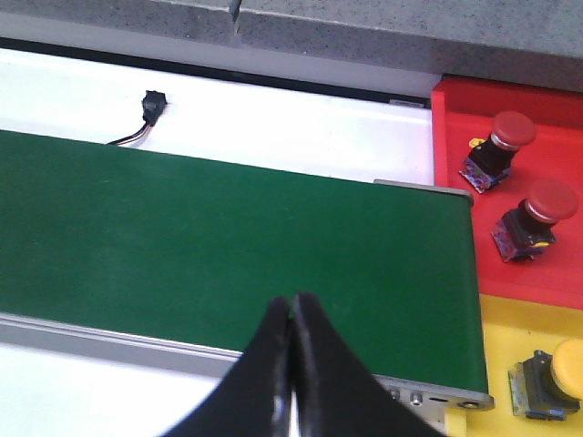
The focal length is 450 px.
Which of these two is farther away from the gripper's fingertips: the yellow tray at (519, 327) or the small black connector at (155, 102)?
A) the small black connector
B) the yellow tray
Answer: A) the small black connector
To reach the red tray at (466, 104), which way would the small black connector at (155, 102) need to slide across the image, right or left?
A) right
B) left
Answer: A) right
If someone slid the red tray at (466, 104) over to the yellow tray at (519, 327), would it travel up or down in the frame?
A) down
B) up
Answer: A) down
